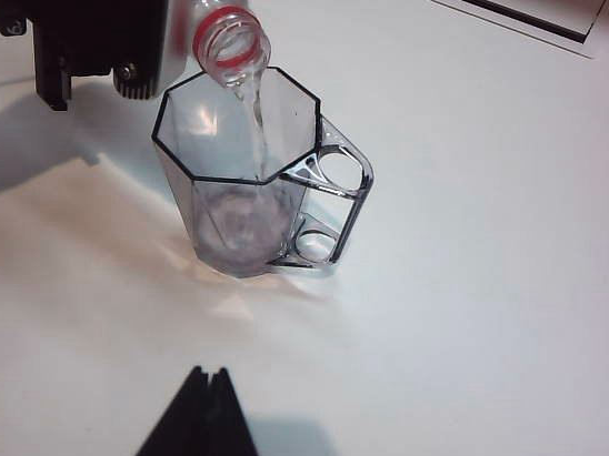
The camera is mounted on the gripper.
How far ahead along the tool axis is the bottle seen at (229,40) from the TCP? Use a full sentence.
Depth-wise, along the approach, the bottle seen at (229,40) lies in front of the fingers by 154 mm.
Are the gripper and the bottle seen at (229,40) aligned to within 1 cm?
no
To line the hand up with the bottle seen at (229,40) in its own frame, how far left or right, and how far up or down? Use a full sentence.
To line the gripper up with the bottle seen at (229,40) in its own frame, it should move 7 mm left and 25 mm up.
